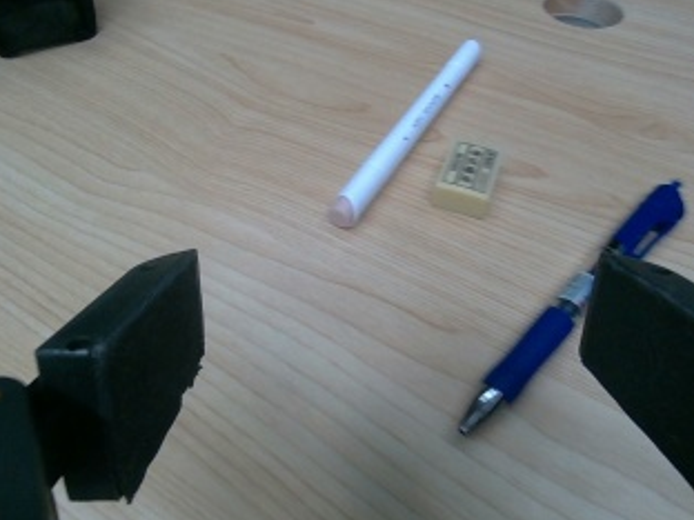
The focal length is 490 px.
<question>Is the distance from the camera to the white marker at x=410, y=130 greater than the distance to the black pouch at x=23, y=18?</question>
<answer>Nope.</answer>
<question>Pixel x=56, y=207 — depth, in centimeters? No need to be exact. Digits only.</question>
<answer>21</answer>
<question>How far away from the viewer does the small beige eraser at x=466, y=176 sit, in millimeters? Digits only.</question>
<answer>198</answer>
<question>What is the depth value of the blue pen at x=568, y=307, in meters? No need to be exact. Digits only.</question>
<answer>0.16</answer>
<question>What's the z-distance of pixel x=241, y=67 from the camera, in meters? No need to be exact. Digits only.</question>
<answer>0.27</answer>
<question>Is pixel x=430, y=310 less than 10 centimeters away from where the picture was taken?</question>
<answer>Nope.</answer>
